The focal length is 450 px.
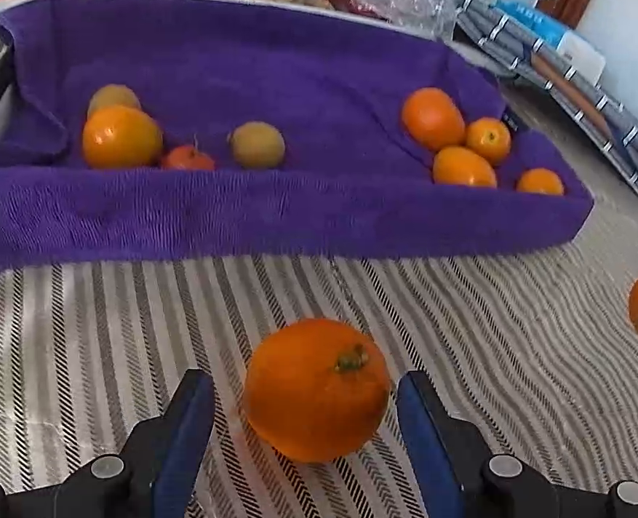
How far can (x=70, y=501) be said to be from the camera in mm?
64

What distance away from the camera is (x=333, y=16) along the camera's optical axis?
1.022 ft

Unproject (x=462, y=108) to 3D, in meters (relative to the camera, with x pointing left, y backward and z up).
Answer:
(-0.109, -0.314, 0.114)

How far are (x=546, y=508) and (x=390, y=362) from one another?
10.4 cm

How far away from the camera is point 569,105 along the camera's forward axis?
1.240ft

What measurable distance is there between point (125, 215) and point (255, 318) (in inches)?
2.34

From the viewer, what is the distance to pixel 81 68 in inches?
9.10

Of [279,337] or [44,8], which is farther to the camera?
[44,8]

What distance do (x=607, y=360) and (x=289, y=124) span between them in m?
0.22

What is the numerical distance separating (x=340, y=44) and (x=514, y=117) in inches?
5.57

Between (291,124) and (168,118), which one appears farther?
(291,124)

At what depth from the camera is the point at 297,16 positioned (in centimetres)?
30.1

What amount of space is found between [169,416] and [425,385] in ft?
0.20

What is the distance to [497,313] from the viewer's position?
197 millimetres

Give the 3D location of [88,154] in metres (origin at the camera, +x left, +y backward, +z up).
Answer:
(0.094, -0.162, 0.043)

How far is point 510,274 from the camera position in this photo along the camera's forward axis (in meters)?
0.22

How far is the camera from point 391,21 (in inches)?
14.43

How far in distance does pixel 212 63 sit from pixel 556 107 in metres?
0.40

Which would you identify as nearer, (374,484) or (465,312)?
(374,484)

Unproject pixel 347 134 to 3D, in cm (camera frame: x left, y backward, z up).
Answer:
(-1.7, -25.2, 7.2)

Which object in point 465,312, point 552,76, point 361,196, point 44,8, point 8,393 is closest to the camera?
point 8,393

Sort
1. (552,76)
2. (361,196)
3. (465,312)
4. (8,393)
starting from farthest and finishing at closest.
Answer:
(552,76) > (465,312) > (361,196) > (8,393)

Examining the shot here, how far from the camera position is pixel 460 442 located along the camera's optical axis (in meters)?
0.08
